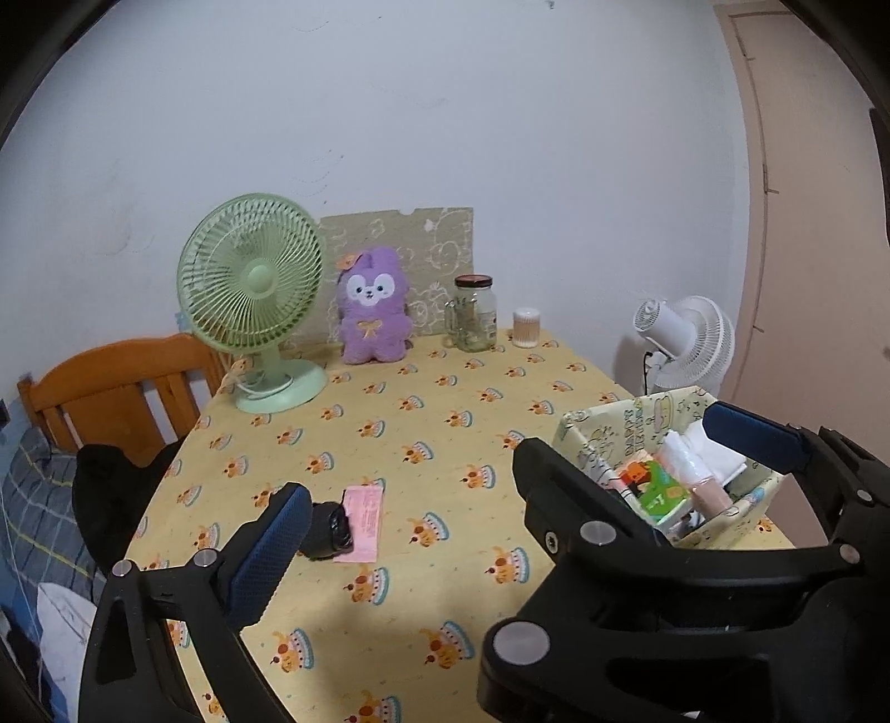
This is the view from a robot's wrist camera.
1. Give me the width of the purple plush at (373, 312), please. (in inches)
5.2
2. Identify whichever of the white fan at (685, 345) and the green desk fan at (253, 278) lies farther from the camera.
white fan
